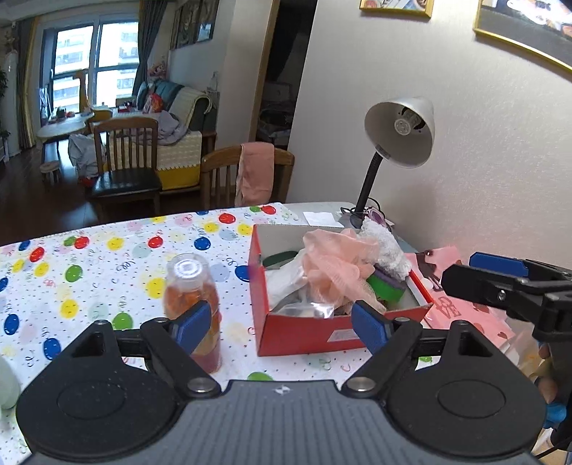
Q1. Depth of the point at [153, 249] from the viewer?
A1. 53.5cm.

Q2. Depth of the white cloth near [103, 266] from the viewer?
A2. 46.1cm.

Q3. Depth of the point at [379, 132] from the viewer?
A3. 48.8cm.

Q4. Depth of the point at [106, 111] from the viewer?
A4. 310.3cm.

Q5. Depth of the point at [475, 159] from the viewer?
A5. 57.0cm.

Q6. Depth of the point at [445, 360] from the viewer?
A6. 6.2cm.

